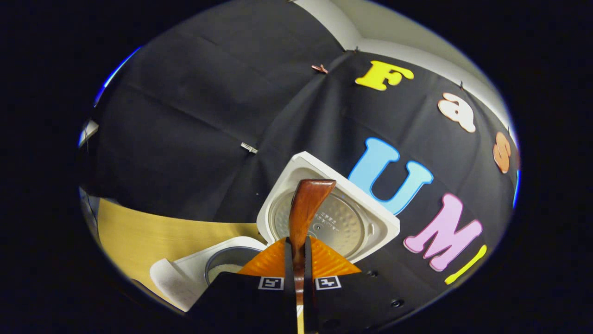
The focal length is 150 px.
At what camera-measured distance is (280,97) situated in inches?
31.54

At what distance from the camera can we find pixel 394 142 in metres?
0.541

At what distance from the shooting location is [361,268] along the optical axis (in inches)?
18.52

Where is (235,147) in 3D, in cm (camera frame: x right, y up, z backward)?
(-38.9, 16.6, -87.7)

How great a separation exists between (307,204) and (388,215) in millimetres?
175

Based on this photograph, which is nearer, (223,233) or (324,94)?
(223,233)

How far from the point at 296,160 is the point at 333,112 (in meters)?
0.564

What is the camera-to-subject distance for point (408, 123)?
0.509 m

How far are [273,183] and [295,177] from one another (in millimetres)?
528

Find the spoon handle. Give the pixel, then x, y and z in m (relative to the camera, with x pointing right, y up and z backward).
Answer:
(305, 208), at (0.007, -0.031, -0.103)

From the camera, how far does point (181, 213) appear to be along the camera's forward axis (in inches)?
29.67

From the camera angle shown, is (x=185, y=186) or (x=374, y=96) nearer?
(x=374, y=96)

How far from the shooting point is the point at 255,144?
850mm

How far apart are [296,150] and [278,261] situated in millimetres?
682

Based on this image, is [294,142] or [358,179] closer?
[358,179]

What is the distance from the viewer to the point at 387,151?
55.1 cm

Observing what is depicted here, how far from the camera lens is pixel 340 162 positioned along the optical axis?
647mm

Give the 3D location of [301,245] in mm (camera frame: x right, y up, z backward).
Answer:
(4, -70, -108)
